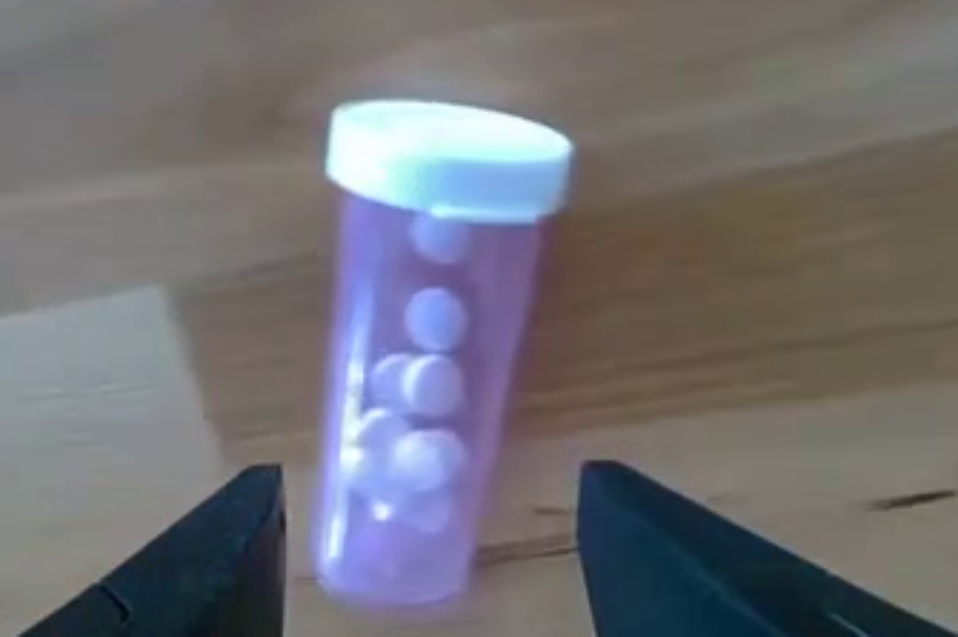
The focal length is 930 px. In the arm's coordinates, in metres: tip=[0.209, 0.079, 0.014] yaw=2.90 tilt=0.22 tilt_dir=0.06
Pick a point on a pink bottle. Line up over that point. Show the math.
Pink bottle: pixel (410, 409)
Going straight down, the gripper lands at: (462, 437)
Gap right in the picture ≈ -0.006 m
Gap up in the picture ≈ 0.005 m
Picture right, in the arm's axes = (cos(yaw), sin(yaw)) = (cos(2.90), sin(2.90)) = (-0.971, 0.239)
Picture up, in the arm's axes = (-sin(yaw), cos(yaw)) = (-0.239, -0.971)
Move = gap right × picture right + gap up × picture up = -0.006 × (-0.971, 0.239) + 0.005 × (-0.239, -0.971) = (0.005, -0.006) m
Goal = tip + move = (0.209, 0.079) + (0.005, -0.006) = (0.214, 0.073) m
Length of the move = √(0.005² + (-0.006)²) = 0.008 m
Lined up before moving (within 0.02 m)? 0.008 < 0.02, so yes
